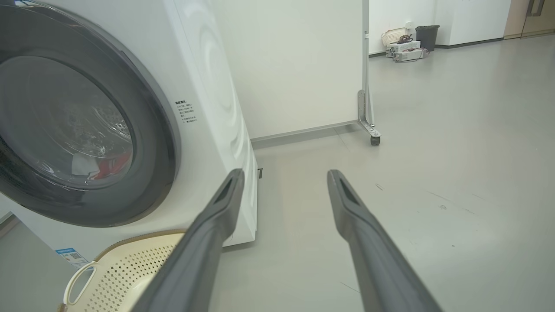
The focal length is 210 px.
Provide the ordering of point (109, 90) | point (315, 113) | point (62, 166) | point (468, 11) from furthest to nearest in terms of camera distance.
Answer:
1. point (468, 11)
2. point (315, 113)
3. point (62, 166)
4. point (109, 90)

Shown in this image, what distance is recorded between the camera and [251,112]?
102.1cm

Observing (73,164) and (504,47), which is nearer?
(73,164)

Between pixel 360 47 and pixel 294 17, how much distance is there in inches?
12.02

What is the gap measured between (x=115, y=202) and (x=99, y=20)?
0.361 m

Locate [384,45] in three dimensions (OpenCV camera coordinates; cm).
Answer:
(138.2, -165.7, 272.8)

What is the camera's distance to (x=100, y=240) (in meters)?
0.570

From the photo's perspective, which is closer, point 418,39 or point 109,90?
point 109,90

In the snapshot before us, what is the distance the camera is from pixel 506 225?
22.30 inches

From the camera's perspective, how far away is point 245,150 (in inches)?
30.11

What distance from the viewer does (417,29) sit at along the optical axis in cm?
233.1

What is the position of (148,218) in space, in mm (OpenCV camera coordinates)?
(-327, 115, 540)

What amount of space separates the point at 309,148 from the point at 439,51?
8.911 feet

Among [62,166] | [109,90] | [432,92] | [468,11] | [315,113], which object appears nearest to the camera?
[109,90]

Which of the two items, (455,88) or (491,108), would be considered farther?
(455,88)

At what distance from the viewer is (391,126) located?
1161 mm

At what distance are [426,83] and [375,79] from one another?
474 mm

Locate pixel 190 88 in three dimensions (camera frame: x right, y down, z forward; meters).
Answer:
(-0.159, -0.154, 0.387)

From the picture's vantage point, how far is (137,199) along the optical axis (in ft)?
1.557

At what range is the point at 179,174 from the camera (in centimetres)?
48.1

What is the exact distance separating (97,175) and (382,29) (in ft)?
10.800

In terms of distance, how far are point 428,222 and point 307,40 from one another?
801 mm

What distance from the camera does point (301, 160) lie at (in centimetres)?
102.9
